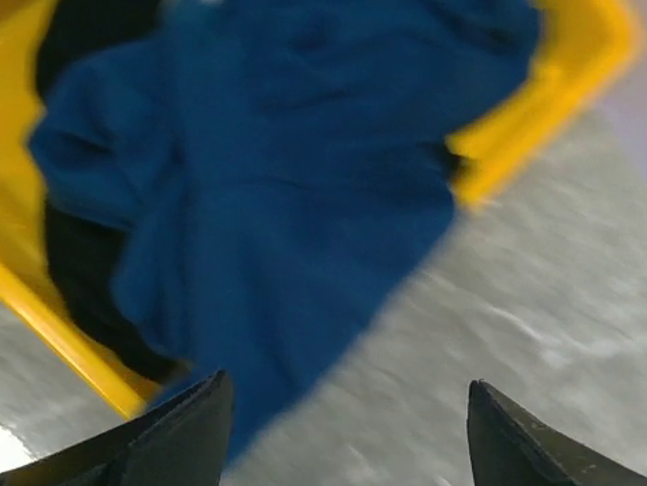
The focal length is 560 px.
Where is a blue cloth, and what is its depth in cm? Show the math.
Location: (262, 139)
Opposite edges: (159, 30), (419, 264)
Span in the image = sqrt((419 - 159)**2 + (264 - 30)**2) = 350 px
Actual span ~ 16.2 cm
Distance from the camera = focal length * actual span / span in the image = 560 * 16.2 / 350 = 25.9 cm
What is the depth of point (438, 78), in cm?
32.2
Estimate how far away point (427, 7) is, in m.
0.301
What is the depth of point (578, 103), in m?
0.333
